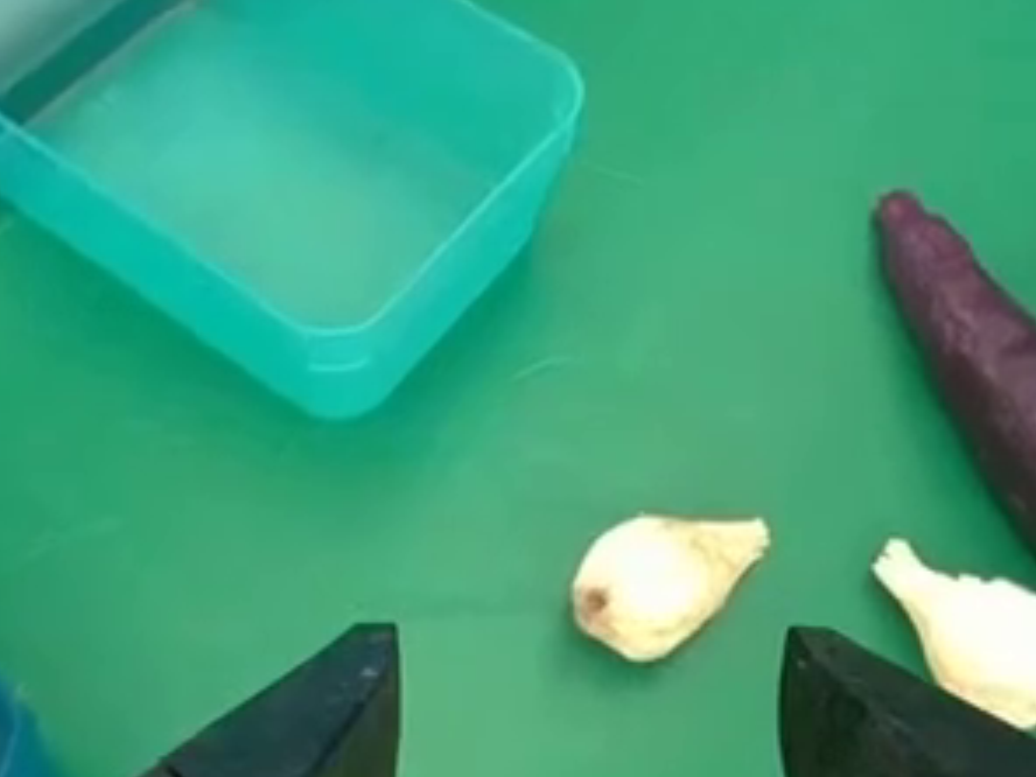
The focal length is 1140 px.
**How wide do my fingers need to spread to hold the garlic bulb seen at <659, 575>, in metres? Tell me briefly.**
Just about 0.047 m.

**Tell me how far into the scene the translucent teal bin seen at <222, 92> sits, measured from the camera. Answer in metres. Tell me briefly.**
Somewhere near 0.404 m.

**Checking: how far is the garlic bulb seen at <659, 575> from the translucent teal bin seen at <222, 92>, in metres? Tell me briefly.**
Looks like 0.237 m.

